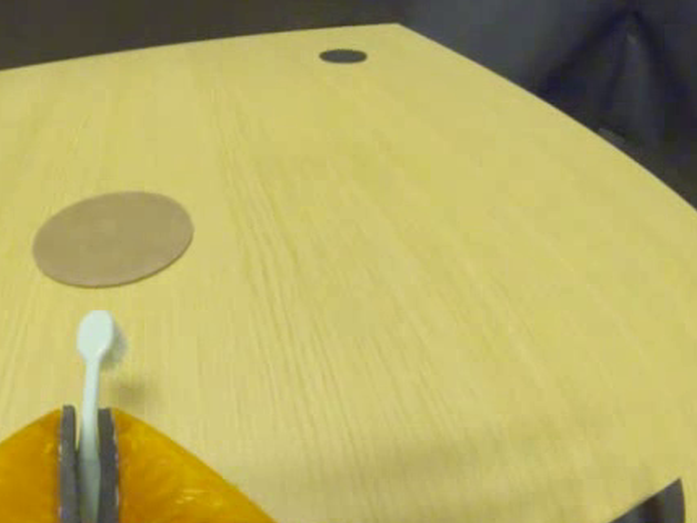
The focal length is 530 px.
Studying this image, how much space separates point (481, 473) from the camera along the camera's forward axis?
177 millimetres

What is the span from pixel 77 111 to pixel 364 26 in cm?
42.2

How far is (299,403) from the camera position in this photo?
197 millimetres

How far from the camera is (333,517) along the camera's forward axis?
0.520ft

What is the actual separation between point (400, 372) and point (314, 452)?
53 millimetres

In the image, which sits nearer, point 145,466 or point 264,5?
point 145,466

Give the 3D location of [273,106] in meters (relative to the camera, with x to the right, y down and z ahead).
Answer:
(-0.060, -0.150, 0.432)

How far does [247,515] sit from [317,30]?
26.54 inches

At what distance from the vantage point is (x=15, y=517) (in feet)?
0.26

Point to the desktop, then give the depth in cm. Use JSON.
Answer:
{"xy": [434, 265], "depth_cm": 27.1}

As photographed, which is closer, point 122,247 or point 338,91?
point 122,247

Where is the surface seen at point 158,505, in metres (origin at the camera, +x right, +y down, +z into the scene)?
(-0.033, 0.061, 0.097)

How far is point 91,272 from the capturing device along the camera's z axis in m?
0.24

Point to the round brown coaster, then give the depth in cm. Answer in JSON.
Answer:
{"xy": [111, 237], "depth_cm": 26.6}

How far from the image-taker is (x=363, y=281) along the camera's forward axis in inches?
10.15

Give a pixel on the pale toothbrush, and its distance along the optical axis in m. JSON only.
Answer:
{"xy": [93, 354], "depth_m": 0.145}

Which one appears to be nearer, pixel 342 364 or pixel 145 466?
pixel 145 466

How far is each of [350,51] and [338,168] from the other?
12.01 inches

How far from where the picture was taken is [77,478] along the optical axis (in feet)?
0.33

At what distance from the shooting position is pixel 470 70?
1.770 ft
